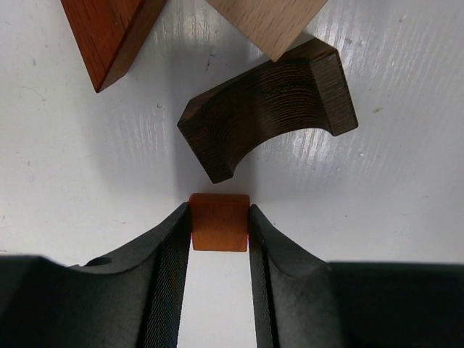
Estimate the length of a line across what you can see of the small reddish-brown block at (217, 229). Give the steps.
Actual size: about 3.1 cm
Endpoints: (217, 251), (219, 194)
Apparent size = sqrt((219 - 217)^2 + (251 - 194)^2) = 57 px
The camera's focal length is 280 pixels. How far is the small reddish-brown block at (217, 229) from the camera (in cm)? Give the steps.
Depth = focal length * actual size / apparent size = 280 * 3.1 / 57 = 15.2 cm
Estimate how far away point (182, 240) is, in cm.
11.9
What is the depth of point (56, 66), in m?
0.121
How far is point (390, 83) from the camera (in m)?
0.119
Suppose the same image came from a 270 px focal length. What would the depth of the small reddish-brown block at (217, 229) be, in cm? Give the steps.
Depth = focal length * actual size / apparent size = 270 * 3.1 / 57 = 14.7 cm
